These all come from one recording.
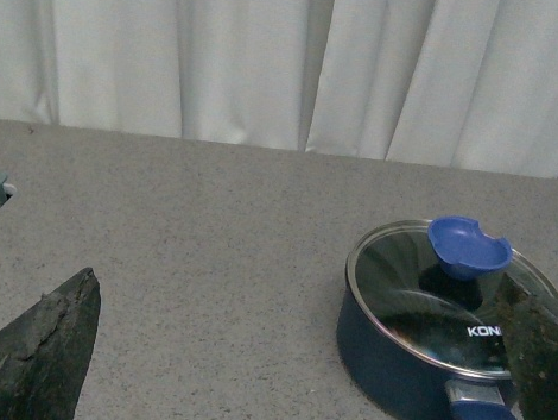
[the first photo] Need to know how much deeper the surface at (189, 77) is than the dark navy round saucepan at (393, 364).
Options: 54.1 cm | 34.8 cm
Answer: 34.8 cm
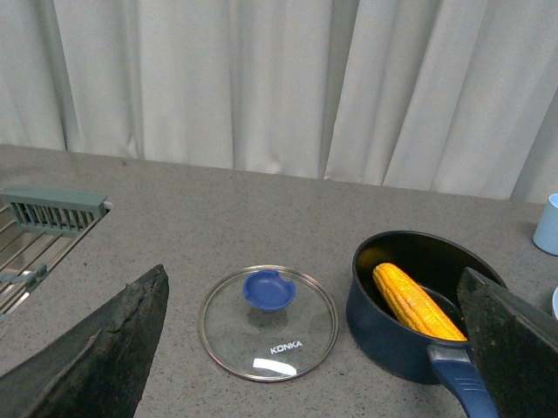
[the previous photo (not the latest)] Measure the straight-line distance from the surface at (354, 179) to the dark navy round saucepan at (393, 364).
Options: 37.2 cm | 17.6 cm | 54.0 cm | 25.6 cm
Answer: 37.2 cm
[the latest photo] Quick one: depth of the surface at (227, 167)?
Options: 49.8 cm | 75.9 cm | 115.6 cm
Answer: 75.9 cm
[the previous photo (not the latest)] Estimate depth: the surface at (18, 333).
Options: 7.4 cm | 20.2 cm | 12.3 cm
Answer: 7.4 cm
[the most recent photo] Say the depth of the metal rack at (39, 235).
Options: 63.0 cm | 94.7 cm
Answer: 63.0 cm
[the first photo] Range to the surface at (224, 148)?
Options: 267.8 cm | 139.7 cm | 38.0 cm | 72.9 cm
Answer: 72.9 cm
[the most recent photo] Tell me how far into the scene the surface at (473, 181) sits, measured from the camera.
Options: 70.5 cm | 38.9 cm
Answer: 70.5 cm
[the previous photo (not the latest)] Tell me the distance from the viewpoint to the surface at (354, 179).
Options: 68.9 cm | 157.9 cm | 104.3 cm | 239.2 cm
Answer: 68.9 cm
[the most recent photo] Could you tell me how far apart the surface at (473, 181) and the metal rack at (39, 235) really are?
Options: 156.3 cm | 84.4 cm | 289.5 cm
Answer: 84.4 cm
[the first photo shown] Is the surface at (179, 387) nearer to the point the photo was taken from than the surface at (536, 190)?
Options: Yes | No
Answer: Yes
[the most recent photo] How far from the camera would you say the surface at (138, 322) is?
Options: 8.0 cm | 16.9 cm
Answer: 8.0 cm
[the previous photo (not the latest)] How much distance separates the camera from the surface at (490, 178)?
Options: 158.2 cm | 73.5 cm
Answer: 73.5 cm
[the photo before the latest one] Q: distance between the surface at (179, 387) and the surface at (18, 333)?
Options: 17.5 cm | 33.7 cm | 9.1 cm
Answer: 33.7 cm
